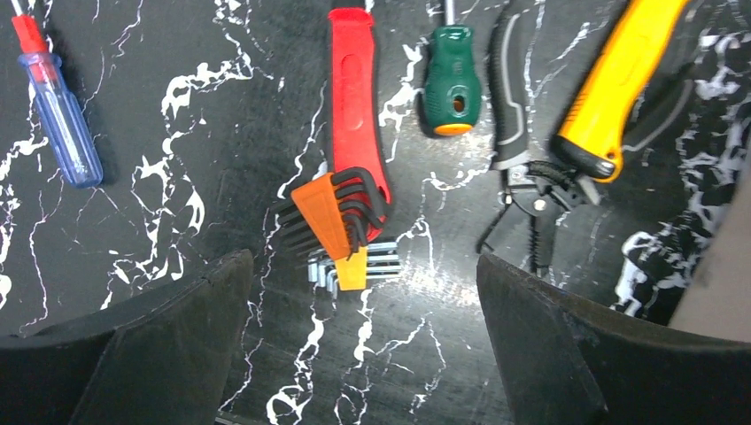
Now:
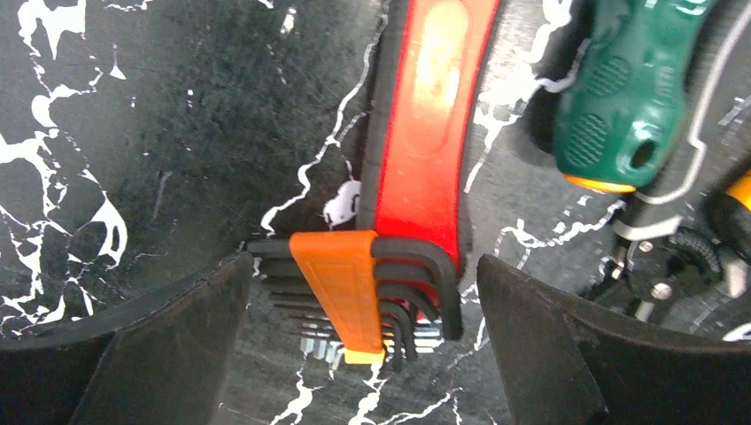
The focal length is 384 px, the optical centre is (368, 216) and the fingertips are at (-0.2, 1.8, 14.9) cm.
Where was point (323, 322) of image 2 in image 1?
[316, 246]
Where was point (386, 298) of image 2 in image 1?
[345, 211]
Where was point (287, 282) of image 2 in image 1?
[293, 223]
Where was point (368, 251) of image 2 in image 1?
[329, 181]
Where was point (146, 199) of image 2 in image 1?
[214, 188]
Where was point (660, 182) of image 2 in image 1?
[505, 131]
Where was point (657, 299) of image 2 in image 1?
[541, 211]
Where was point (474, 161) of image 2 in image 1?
[393, 139]
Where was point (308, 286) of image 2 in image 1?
[303, 219]
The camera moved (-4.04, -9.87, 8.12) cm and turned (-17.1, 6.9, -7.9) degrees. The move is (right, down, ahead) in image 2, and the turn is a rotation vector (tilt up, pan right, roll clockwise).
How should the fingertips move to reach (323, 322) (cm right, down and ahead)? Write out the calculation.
In image 1: (316, 246)
Lens distortion: small
With the camera's turn undone = (316, 246) rotated by (17.1, -6.9, 7.9) degrees = (270, 118)
Parallax in y = 118 - 322 = -204 px
Pixels from centre = 118 - 216 = -98 px
Depth = (focal length × move down - pixels from centre × move ahead) / parallax = (384 × (-9.87) - (-98) × 8.12) / (-204) = (-3790.08 - (-795.76)) / (-204) = -2994.32 / (-204) = 14.7 cm
Right of the camera = (x - centre x) × depth / focal length = (323 - 368) × 14.7 / 384 = -1.7 cm
Down from the camera = (y - centre y) × depth / focal length = (322 - 216) × 14.7 / 384 = 4.1 cm
Offset = (right, down, depth) - fingertips = (-1.7, 4.1, 14.7) - (-0.2, 1.8, 14.9) = (-1.5, 2.3, -0.2) cm
Between the fingers? maybe
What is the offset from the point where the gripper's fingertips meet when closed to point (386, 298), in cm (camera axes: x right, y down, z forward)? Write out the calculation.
In image 1: (345, 211)
Lens distortion: small
With the camera's turn undone = (345, 211) rotated by (17.1, -6.9, 7.9) degrees = (305, 85)
Parallax in y = 85 - 298 = -213 px
Pixels from centre = 85 - 216 = -131 px
Depth = (focal length × move down - pixels from centre × move ahead) / parallax = (384 × (-9.87) - (-131) × 8.12) / (-213) = (-3790.08 - (-1063.72)) / (-213) = -2726.36 / (-213) = 12.8 cm
Right of the camera = (x - centre x) × depth / focal length = (386 - 368) × 12.8 / 384 = 0.6 cm
Down from the camera = (y - centre y) × depth / focal length = (298 - 216) × 12.8 / 384 = 2.7 cm
Offset = (right, down, depth) - fingertips = (0.6, 2.7, 12.8) - (-0.2, 1.8, 14.9) = (0.8, 0.9, -2.1) cm
Between the fingers? maybe
